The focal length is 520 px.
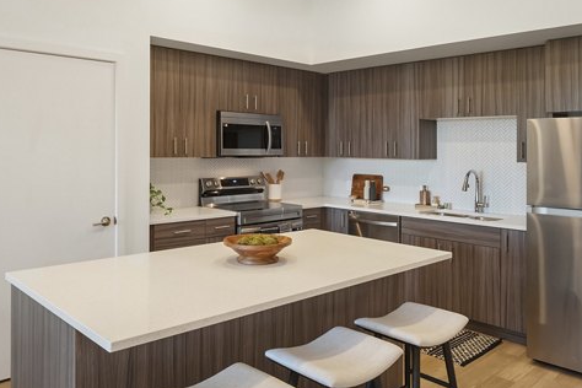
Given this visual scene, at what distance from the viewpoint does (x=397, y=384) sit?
2.88 meters

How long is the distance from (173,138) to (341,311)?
89.4 inches

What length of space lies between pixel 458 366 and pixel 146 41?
3145mm

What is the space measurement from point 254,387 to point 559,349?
248cm

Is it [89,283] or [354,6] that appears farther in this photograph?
[354,6]

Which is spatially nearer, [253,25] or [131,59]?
[131,59]

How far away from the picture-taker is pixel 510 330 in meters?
3.84

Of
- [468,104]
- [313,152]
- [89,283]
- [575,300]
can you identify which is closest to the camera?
[89,283]

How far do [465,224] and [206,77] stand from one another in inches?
95.3

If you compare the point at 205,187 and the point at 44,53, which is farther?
the point at 205,187

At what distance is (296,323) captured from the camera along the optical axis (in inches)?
94.0

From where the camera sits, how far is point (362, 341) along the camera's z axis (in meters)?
2.07

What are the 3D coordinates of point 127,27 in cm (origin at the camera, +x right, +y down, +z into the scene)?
(-115, -117, 368)

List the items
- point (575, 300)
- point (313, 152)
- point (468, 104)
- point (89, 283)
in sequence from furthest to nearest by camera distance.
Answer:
point (313, 152) → point (468, 104) → point (575, 300) → point (89, 283)

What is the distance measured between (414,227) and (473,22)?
1.67 meters

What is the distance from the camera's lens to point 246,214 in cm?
429

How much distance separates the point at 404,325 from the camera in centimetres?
227

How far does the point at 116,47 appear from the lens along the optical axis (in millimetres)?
3630

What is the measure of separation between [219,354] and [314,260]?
591 millimetres

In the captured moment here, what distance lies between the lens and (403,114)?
471 centimetres

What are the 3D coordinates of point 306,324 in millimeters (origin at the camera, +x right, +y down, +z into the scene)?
(72, 607, 2419)

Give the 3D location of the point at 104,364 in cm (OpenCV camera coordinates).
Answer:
(-65, 59, 184)

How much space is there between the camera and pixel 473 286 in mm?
3978
